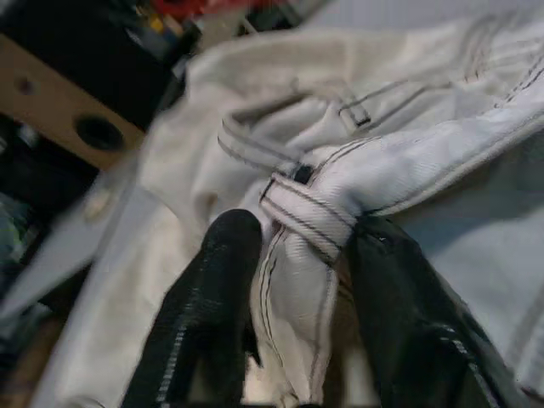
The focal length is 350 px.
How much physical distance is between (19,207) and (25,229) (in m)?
0.07

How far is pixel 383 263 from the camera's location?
0.241 feet

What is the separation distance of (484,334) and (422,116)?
0.374ft

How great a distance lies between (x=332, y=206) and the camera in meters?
0.09

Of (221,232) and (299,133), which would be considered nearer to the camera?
(221,232)

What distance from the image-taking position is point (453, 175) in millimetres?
91

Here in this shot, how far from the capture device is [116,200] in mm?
679

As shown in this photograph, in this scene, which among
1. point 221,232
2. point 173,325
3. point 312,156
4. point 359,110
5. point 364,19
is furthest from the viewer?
point 364,19

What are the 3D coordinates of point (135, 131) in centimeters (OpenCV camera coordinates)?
(-32.8, -17.4, 80.4)

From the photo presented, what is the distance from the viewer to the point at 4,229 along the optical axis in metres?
1.06

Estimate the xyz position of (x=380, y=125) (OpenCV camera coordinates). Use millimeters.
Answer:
(46, -35, 152)

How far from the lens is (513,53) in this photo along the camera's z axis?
15.6cm

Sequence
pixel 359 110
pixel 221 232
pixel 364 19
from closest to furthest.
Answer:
pixel 221 232 < pixel 359 110 < pixel 364 19

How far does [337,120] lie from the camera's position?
0.15 metres

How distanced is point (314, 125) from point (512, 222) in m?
0.08

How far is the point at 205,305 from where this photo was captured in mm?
62

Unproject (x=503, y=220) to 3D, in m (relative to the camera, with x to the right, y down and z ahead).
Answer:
(0.067, 0.004, 0.100)

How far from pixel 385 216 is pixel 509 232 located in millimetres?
39

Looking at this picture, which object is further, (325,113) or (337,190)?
(325,113)

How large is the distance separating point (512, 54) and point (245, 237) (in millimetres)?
158

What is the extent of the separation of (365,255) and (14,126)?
1087mm

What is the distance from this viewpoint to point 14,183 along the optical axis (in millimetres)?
949
